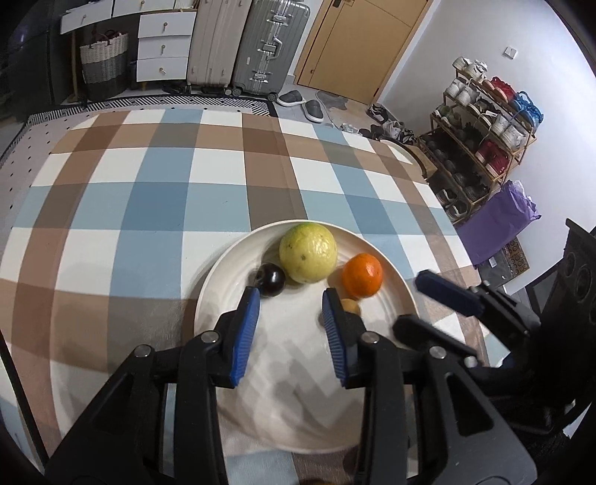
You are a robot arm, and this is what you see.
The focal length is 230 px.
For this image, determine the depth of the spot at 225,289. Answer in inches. 6.8 inches.
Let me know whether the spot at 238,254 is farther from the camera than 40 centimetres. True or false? False.
